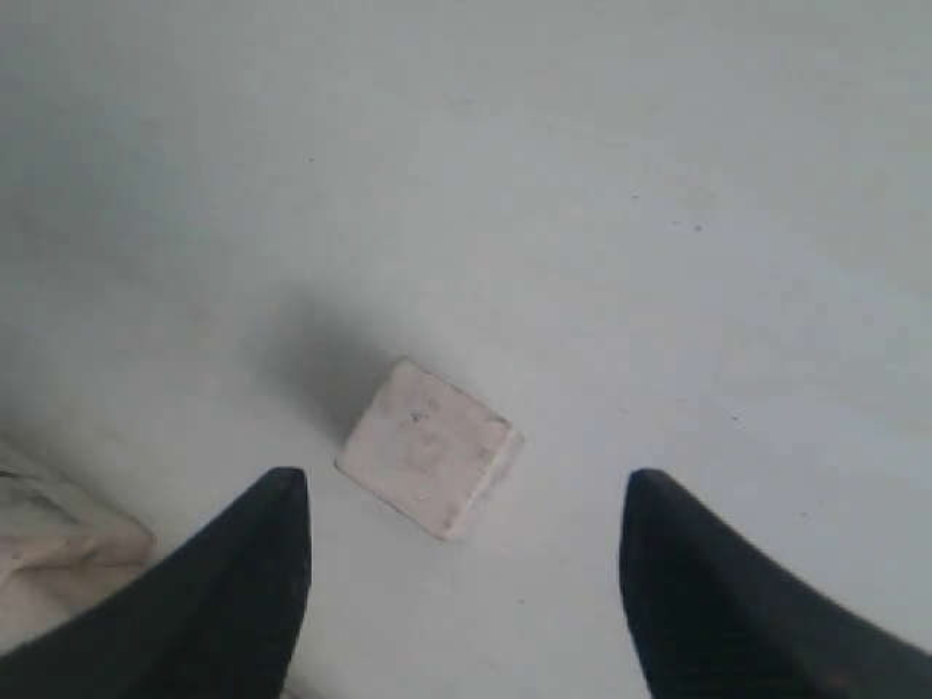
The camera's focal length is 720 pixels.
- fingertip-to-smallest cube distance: 3.4 inches
